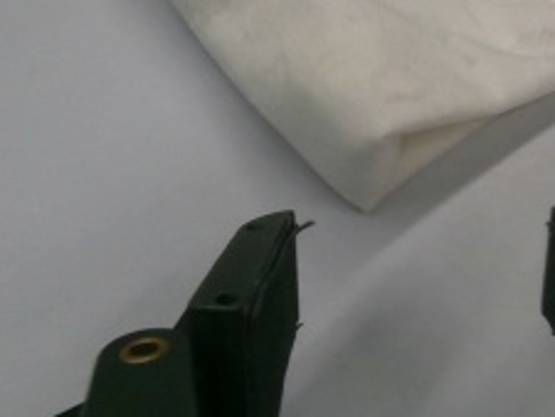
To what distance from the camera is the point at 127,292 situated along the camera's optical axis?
147 millimetres

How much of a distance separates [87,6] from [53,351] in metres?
0.136

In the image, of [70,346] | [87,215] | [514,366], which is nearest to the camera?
[514,366]

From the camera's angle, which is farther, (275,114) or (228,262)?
(275,114)

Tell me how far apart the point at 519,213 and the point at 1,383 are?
138 millimetres

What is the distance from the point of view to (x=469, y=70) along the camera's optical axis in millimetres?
140

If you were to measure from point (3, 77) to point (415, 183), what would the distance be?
0.477ft

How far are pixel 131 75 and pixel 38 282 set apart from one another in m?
0.078

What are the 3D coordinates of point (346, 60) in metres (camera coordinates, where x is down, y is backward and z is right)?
(-0.037, -0.134, 0.018)

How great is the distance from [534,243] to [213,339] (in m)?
0.100

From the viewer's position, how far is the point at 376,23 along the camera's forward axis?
0.142 metres

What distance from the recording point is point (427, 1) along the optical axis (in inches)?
6.14

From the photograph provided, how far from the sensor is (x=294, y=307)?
9.7cm

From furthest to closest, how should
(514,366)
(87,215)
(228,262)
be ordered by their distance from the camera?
(87,215), (514,366), (228,262)

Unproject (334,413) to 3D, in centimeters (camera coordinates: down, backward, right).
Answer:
(4.7, -12.1, 1.3)

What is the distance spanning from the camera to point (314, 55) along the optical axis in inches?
5.45

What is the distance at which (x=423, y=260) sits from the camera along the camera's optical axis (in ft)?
0.452

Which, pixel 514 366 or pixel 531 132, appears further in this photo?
pixel 531 132

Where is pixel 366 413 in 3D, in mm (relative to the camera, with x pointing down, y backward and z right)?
(47, -119, 20)

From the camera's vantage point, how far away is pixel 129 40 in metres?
0.203

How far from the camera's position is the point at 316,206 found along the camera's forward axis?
15.3cm

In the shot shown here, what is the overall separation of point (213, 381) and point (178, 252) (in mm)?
80
